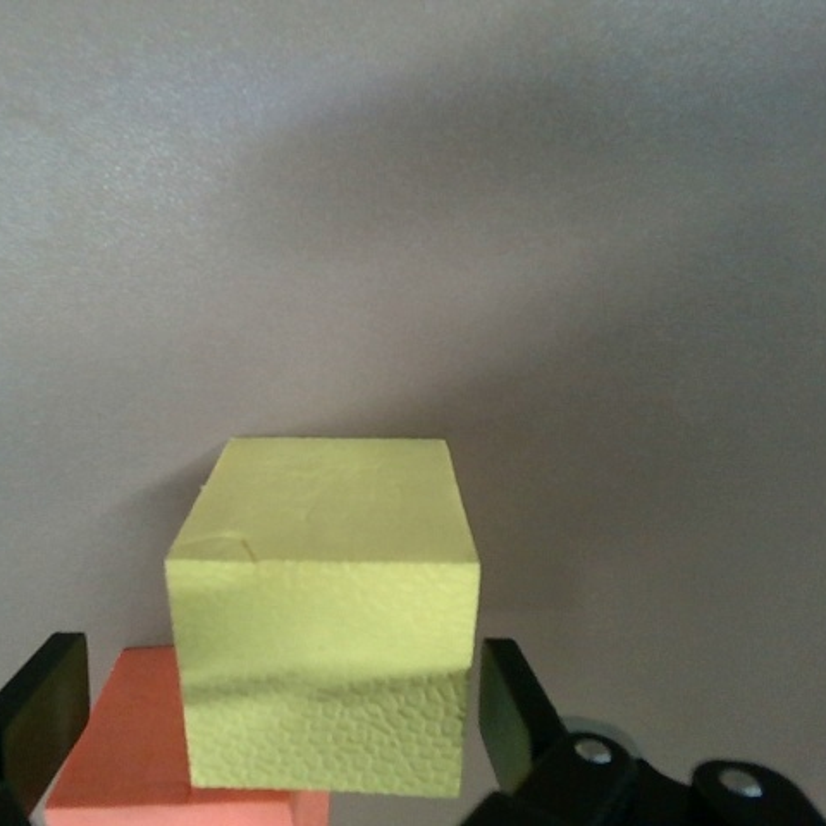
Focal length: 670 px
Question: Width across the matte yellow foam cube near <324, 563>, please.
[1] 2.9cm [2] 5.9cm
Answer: 2

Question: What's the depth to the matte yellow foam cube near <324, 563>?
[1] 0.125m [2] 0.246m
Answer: 1

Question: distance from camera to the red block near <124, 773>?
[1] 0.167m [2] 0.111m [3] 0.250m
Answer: 1

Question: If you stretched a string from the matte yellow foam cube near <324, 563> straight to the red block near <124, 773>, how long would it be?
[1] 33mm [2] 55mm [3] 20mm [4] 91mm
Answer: 4

